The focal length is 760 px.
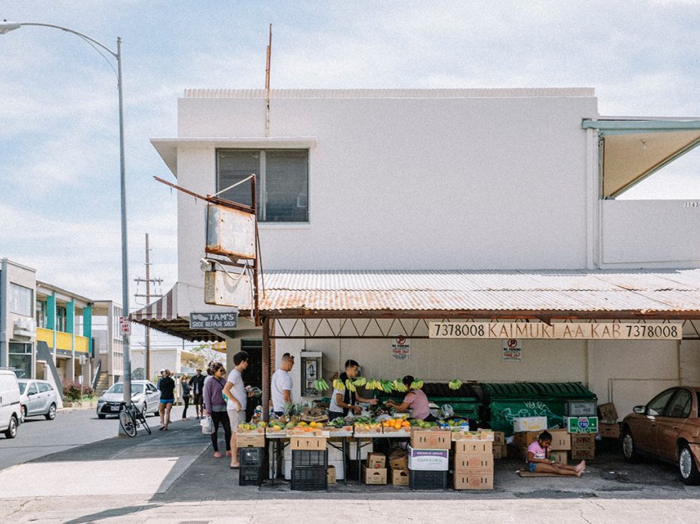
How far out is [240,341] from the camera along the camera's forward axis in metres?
22.3

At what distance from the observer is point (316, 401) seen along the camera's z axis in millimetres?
14819

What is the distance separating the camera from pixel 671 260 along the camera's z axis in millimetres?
16498

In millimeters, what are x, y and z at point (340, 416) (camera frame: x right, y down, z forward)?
(-167, 2582, 12787)

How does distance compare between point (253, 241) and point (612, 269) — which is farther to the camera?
point (612, 269)

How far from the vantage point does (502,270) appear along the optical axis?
16.3 meters

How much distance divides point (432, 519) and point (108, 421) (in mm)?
20940

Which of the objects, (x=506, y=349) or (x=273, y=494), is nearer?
(x=273, y=494)

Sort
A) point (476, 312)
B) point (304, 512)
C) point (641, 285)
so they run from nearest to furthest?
point (304, 512)
point (476, 312)
point (641, 285)

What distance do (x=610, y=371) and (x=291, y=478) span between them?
8.14 metres

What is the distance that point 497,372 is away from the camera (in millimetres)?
16023

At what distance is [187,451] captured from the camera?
15172 millimetres

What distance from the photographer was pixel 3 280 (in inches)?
1410

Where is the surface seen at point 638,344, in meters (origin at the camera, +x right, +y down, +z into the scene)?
(6.19, 1.78, 16.26)

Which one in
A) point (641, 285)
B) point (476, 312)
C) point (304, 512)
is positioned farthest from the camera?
point (641, 285)

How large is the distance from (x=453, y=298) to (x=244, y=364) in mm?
3662

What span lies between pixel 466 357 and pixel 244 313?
238 inches

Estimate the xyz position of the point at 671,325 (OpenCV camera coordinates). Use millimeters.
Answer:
(5178, 1029, 12234)

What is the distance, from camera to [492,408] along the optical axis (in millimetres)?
14865

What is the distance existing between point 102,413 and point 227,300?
68.3ft

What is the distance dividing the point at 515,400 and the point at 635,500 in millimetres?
4602

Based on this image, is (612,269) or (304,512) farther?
(612,269)

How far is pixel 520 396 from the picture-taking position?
15096mm
